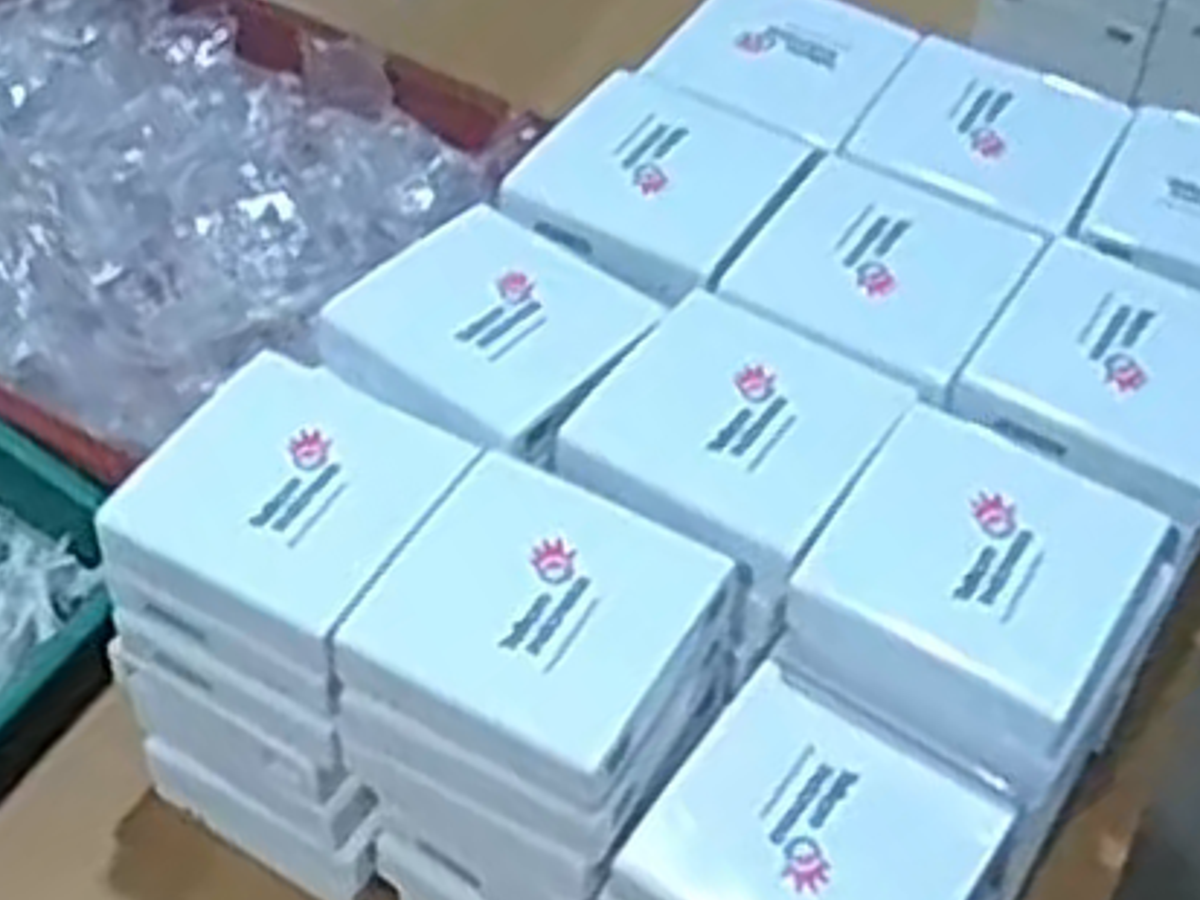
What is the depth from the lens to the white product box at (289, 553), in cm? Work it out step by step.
Edges: (347, 385), (199, 631)
Real size across the line of sight ≈ 8.8 cm
Size in the image = √((347 − 199)² + (631 − 385)²) = 287 px
Focal length ≈ 1840 px
Depth = focal length × real size / size in the image = 1840 × 8.8 / 287 = 56.4 cm
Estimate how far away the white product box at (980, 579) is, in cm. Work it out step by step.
Edges: (826, 523), (1114, 685)
Real size across the line of sight ≈ 9.9 cm
Size in the image = √((1114 − 826)² + (685 − 523)²) = 330 px
Depth = focal length × real size / size in the image = 1840 × 9.9 / 330 = 55.2 cm
